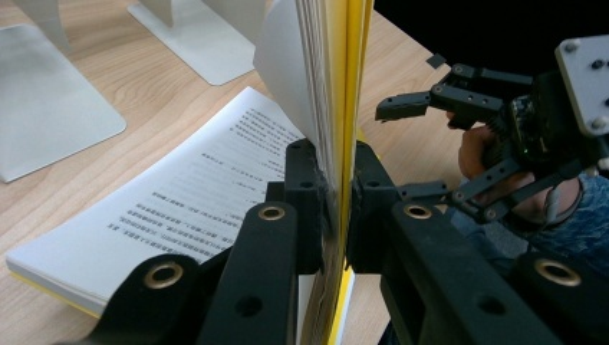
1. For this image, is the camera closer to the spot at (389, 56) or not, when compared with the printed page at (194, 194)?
No.
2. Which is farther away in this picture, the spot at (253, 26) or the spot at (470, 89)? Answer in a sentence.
The farther one is the spot at (253, 26).
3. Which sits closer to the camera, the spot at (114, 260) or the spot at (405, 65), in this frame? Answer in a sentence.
That's the spot at (114, 260).
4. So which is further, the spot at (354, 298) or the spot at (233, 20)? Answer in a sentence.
I think the spot at (233, 20).
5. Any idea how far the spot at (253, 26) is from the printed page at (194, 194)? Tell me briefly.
20.8 centimetres
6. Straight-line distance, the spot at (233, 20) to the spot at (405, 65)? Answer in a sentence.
It comes to 24.5 centimetres.
